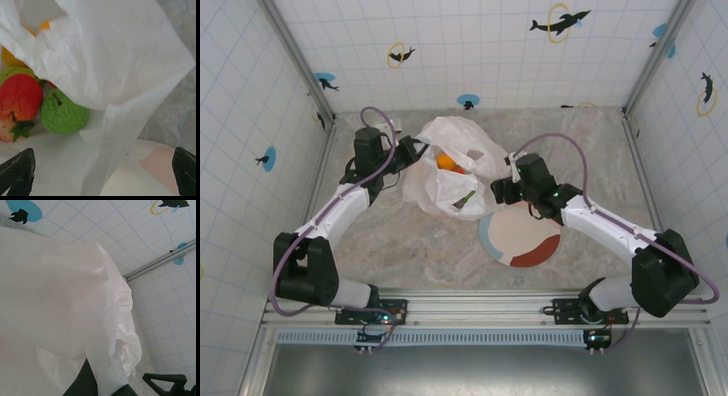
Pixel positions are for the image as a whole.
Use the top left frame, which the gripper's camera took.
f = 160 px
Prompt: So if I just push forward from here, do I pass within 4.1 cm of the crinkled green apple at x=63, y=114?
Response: no

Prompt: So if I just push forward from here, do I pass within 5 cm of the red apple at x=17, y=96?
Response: no

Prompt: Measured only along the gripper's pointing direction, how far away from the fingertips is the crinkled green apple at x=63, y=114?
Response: Looks like 11.0 cm.

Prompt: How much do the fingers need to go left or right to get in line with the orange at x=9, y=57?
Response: That's 16.3 cm left.

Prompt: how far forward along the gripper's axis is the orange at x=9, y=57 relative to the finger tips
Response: Around 20.5 cm forward.

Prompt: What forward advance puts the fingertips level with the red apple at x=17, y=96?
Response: About 10.7 cm.

